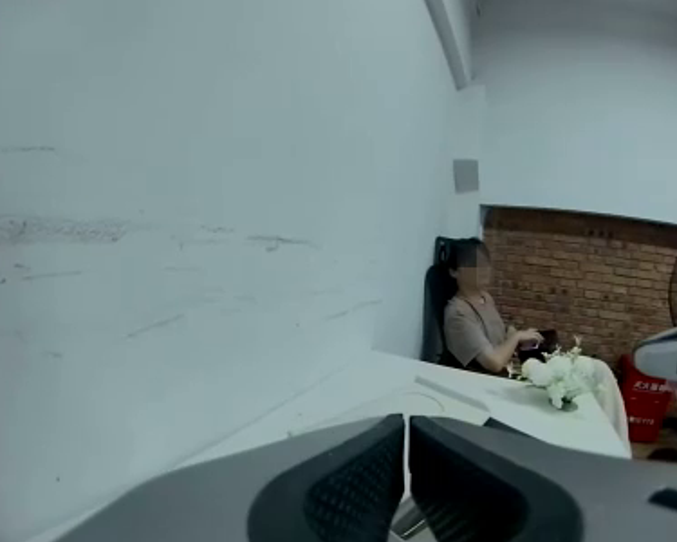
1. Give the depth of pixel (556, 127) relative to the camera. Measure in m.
1.238
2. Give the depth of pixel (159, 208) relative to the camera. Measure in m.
0.297
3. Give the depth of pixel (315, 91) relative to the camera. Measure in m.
0.471
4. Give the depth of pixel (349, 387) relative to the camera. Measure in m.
0.560
